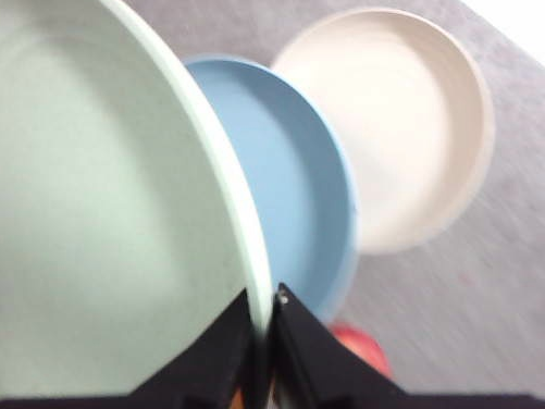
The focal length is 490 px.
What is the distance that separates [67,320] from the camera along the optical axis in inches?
7.43

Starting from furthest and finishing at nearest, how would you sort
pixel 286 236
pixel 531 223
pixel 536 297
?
pixel 531 223 → pixel 536 297 → pixel 286 236

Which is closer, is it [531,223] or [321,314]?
[321,314]

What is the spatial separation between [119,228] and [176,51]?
0.427m

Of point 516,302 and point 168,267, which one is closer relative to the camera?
point 168,267

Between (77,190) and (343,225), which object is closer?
(77,190)

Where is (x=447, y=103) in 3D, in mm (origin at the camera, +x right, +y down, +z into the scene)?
(139, -80, 394)

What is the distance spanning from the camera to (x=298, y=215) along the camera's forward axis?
12.10 inches

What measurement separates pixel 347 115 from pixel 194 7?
0.934 feet

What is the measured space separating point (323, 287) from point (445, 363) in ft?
0.665

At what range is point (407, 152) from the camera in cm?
41.5

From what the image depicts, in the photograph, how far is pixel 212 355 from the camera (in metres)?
0.092

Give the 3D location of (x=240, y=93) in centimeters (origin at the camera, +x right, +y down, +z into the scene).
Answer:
(-2.0, -7.1, 31.5)

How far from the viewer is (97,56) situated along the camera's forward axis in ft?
0.482

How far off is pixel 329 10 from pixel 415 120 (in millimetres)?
344

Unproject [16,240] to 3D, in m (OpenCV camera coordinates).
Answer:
(-0.101, 0.014, 0.194)

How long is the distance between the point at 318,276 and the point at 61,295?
151 millimetres

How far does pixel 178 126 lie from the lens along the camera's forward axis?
0.136 metres

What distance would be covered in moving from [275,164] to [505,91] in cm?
52.3

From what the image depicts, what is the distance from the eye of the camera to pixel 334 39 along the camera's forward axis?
0.423 m

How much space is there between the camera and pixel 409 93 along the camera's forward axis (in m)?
0.412

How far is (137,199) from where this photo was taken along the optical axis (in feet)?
0.522

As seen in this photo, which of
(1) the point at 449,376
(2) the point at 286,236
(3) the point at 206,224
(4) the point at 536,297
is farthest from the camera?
(4) the point at 536,297
